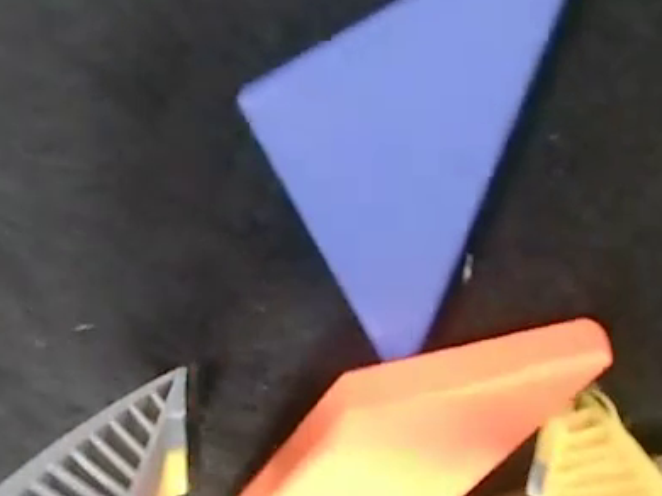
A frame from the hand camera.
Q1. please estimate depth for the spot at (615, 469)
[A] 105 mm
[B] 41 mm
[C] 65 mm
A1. A

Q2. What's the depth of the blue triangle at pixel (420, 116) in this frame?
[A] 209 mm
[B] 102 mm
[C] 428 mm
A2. B

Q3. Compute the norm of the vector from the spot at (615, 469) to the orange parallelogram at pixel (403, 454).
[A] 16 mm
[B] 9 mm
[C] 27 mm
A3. C

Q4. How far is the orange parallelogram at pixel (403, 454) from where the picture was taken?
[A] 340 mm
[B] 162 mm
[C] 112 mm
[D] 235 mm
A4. C

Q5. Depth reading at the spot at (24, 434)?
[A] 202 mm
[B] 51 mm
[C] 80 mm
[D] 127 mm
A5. D

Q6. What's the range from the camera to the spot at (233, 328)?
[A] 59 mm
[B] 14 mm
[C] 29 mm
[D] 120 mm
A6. D

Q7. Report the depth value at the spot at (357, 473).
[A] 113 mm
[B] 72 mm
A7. A

